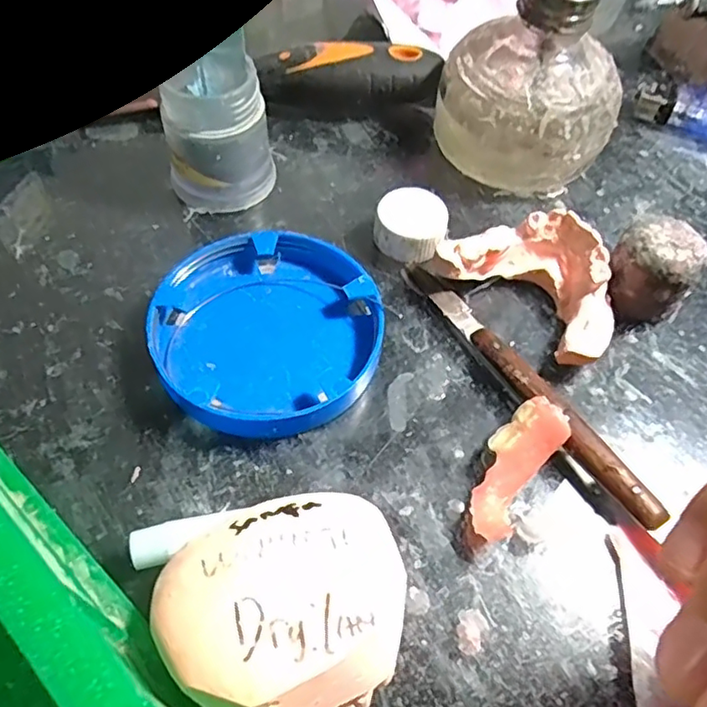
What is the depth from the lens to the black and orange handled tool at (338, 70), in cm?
28.8
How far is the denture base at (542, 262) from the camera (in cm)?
22.5
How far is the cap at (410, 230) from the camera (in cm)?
24.5
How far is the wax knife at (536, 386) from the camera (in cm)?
21.0
